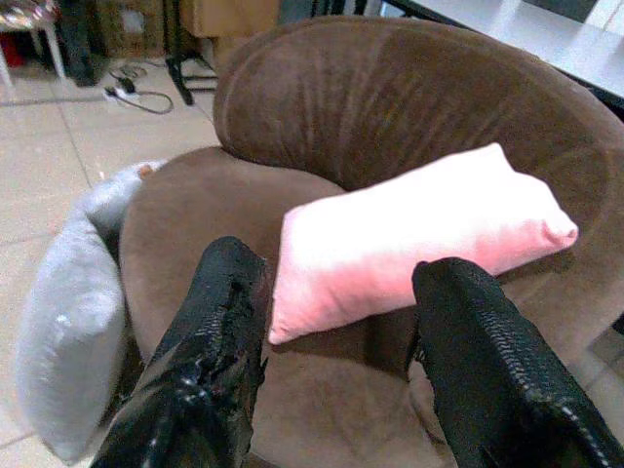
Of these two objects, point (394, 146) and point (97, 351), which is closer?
point (97, 351)

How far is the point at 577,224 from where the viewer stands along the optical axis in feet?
1.664

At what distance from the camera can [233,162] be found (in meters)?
0.913

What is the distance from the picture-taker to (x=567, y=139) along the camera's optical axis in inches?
23.44

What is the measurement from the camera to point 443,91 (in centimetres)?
75.0

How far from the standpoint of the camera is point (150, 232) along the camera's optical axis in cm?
71.2

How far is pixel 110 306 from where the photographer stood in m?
0.604

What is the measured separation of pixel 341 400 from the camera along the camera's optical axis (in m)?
0.543

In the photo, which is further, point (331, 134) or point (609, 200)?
point (331, 134)

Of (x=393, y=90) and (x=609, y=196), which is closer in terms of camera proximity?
(x=609, y=196)

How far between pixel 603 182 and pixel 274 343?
0.497 m

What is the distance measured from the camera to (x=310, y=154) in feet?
3.057

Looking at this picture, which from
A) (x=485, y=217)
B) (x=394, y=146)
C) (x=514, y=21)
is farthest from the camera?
(x=514, y=21)

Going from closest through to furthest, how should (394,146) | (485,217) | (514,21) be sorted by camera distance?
(485,217) → (394,146) → (514,21)

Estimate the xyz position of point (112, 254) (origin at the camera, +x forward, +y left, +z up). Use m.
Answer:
(0.735, 0.375, -0.043)

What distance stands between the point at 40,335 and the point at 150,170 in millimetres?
447

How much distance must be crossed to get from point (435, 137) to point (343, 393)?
0.485m

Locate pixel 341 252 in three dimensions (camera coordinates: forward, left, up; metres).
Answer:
(0.534, -0.037, -0.027)

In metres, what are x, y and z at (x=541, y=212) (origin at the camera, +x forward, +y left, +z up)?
(0.453, -0.259, 0.022)

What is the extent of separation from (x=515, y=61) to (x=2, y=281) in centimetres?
127.6

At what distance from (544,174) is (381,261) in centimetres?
29.8

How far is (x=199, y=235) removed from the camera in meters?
0.699

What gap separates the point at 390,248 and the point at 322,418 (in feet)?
0.791
